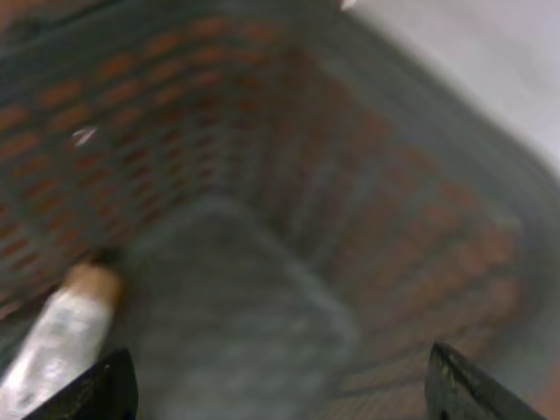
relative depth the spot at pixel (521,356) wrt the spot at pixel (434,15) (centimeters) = -39.3
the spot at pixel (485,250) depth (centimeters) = 27.5
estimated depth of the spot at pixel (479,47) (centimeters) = 57.1
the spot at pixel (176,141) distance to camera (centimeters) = 39.7
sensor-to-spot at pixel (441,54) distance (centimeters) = 62.0
